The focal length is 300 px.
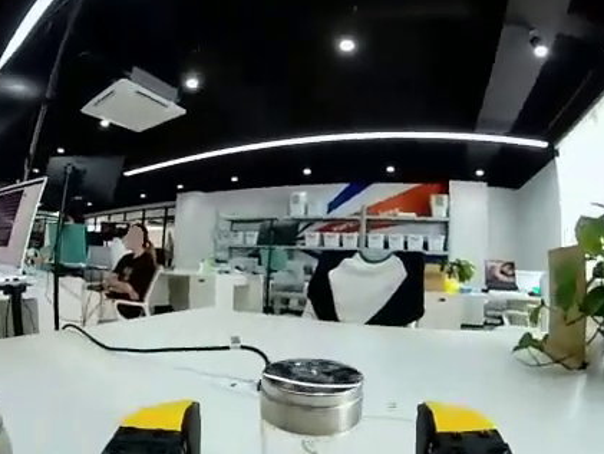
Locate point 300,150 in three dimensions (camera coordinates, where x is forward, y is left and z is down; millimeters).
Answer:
(4863, 27, -1261)

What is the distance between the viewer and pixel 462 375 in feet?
1.38

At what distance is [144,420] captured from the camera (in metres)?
0.07

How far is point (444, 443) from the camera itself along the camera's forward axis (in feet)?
0.21

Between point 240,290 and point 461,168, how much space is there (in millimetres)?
4052

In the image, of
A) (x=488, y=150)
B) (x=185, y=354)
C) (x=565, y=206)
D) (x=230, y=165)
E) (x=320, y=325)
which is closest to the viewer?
(x=185, y=354)

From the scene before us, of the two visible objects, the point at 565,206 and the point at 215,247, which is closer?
the point at 565,206

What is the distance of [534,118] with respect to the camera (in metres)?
2.78

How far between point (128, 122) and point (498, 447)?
3.82m

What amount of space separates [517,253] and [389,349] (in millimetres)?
4714

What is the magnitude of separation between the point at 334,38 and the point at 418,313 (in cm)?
251.3

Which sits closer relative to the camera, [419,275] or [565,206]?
[419,275]

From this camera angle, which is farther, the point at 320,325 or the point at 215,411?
the point at 320,325

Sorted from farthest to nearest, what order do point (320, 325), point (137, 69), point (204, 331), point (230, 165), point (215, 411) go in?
point (230, 165) → point (137, 69) → point (320, 325) → point (204, 331) → point (215, 411)

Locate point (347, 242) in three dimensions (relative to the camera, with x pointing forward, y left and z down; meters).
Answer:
(4.957, -0.753, 0.242)

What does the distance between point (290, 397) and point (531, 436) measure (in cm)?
30.7

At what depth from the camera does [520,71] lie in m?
2.11

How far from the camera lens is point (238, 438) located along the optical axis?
24.1 cm

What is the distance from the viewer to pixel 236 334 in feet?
2.33

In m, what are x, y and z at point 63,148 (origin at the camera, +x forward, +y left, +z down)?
(3.600, 3.733, -1.401)

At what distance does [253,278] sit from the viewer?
3950mm

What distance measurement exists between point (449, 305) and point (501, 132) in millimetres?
2604

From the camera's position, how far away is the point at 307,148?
4.83 meters
